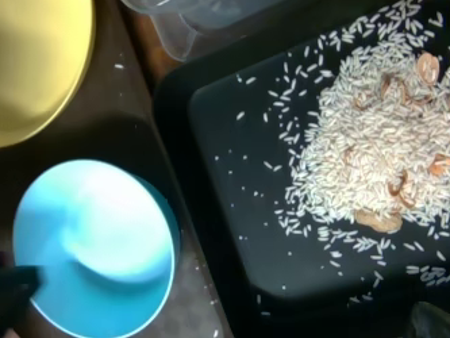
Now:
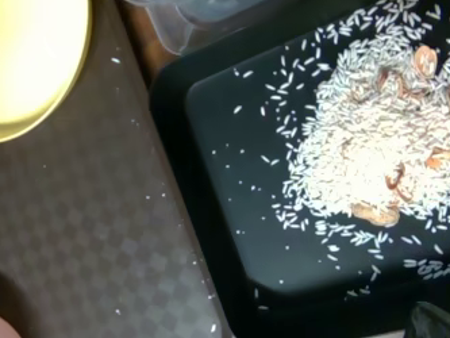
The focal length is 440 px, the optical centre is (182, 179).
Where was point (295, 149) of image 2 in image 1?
[297, 155]
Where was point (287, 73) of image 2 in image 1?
[289, 80]
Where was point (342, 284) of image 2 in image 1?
[344, 291]
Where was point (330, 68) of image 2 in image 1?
[332, 75]
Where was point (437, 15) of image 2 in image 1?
[439, 23]
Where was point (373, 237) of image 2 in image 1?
[376, 243]
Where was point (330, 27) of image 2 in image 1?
[333, 34]
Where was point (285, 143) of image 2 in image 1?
[288, 150]
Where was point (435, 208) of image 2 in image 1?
[438, 215]
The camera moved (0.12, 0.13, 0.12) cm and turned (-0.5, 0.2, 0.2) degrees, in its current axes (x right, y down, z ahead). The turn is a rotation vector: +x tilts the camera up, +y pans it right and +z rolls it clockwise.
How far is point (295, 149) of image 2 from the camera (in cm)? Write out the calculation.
Match in image 1: (297, 155)
Lens distortion: small
Corrected for the turn = (297, 155) rotated by (0.5, -0.2, -0.2) degrees = (295, 151)
Disparity in y = 151 - 149 = 2 px, too small to triangulate
Depth by eye ≈ 27.9 cm
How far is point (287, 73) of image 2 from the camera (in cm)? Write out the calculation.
Match in image 1: (289, 80)
Lens distortion: small
Corrected for the turn = (289, 80) rotated by (0.5, -0.2, -0.2) degrees = (287, 76)
Disparity in y = 76 - 73 = 3 px, too small to triangulate
Depth by eye ≈ 27.7 cm
